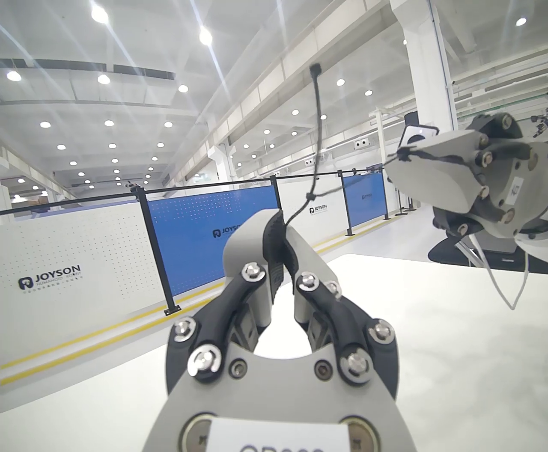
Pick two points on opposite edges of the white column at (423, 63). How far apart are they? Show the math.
Actual span ≈ 67.2 cm
Edge pixels: (410, 67), (446, 58)
Apparent span = √((446 - 410)² + (67 - 58)²) = 37 px
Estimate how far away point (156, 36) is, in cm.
319.5
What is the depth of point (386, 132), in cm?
537.6
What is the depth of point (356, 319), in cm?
7.6
